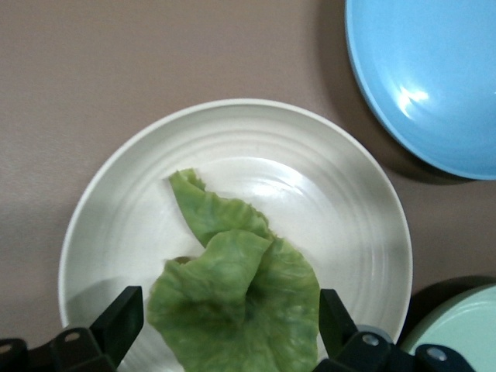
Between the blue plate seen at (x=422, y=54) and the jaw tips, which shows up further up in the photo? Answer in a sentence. In the photo, the blue plate seen at (x=422, y=54) appears further up.
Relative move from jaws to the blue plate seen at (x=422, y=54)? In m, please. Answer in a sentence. To bring the fingertips to the blue plate seen at (x=422, y=54), the gripper must move 0.127m right, 0.149m up and 0.050m forward.
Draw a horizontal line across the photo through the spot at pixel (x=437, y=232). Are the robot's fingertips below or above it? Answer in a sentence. In the photo, the robot's fingertips are below the spot at pixel (x=437, y=232).
